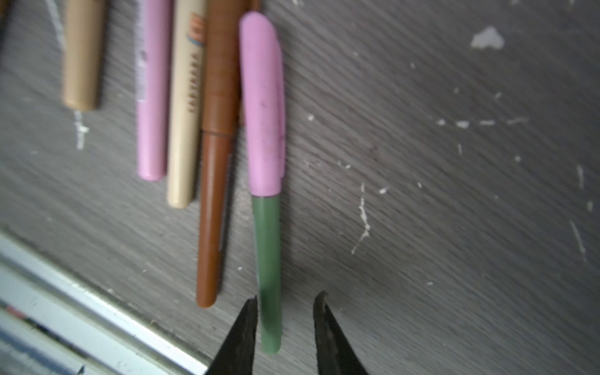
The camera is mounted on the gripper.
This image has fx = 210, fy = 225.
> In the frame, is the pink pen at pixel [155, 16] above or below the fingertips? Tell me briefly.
The pink pen at pixel [155, 16] appears above the fingertips in the frame.
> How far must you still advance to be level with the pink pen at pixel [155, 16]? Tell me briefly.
The pink pen at pixel [155, 16] is 1.4 inches ahead.
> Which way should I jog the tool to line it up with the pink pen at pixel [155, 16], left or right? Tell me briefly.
Left, as far as I can tell.
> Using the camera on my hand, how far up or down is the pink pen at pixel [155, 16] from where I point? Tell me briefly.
Estimate: 4.2 inches up.
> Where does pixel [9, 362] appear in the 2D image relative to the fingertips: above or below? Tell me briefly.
Pixel [9, 362] appears below the fingertips in the 2D image.
